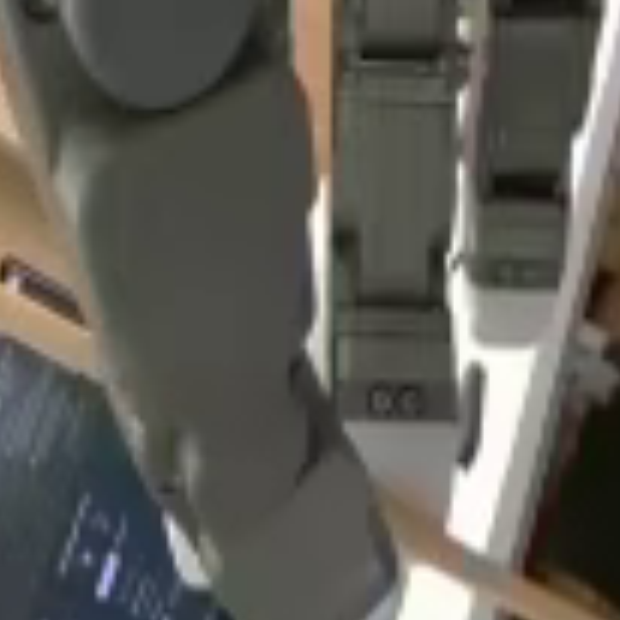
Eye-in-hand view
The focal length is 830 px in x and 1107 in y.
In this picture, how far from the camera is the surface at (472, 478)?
about 58 centimetres
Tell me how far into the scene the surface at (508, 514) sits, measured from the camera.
about 52 centimetres
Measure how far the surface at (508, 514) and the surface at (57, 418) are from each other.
about 50 centimetres
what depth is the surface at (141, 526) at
about 84 centimetres
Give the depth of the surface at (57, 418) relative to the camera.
about 85 centimetres
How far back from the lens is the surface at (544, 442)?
about 54 centimetres
